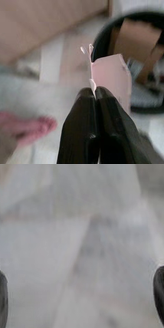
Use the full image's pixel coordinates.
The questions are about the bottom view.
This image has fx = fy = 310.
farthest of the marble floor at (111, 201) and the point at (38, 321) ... the marble floor at (111, 201)
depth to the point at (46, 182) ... 851 mm
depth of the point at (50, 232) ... 799 mm
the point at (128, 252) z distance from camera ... 787 mm
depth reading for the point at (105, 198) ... 841 mm
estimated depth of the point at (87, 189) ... 849 mm
